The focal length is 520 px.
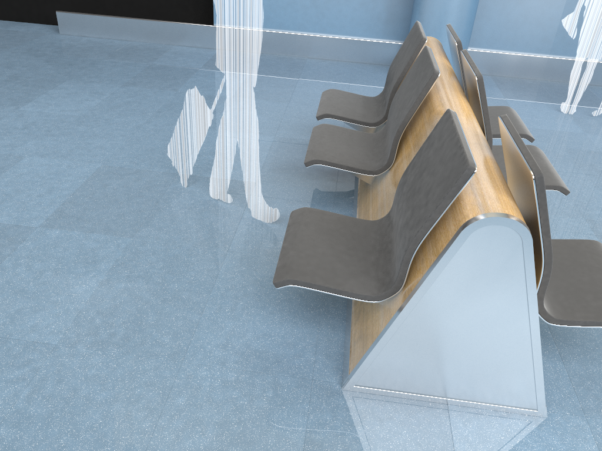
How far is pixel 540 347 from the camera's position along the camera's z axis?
1.68 meters

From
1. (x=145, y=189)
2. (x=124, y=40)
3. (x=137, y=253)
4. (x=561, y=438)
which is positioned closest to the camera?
(x=561, y=438)

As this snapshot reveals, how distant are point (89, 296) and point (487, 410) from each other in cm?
166

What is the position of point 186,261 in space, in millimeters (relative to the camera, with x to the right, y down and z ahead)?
(-548, 172, 2485)

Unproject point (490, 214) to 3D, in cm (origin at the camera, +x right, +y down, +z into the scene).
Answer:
(53, -3, 147)

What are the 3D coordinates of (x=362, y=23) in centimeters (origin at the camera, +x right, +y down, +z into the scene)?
(65, -213, 549)

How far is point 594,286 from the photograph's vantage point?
6.09 feet

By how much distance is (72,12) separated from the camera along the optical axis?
18.9 feet

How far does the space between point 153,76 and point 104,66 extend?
55cm

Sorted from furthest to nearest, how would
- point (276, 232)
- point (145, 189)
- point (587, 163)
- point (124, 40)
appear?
point (124, 40)
point (587, 163)
point (145, 189)
point (276, 232)

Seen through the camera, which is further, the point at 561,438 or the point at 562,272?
the point at 562,272

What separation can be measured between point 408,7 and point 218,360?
459 cm

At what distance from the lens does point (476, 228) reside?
1.48 m

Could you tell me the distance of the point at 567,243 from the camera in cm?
209

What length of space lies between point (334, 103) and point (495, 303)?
2.00 meters

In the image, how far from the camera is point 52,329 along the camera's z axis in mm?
2060

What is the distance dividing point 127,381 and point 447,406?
1147mm

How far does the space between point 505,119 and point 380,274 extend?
699mm

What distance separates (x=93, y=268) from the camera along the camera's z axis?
240 centimetres

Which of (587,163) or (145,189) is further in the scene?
(587,163)

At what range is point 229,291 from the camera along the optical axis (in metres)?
2.32

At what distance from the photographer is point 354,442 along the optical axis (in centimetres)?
172
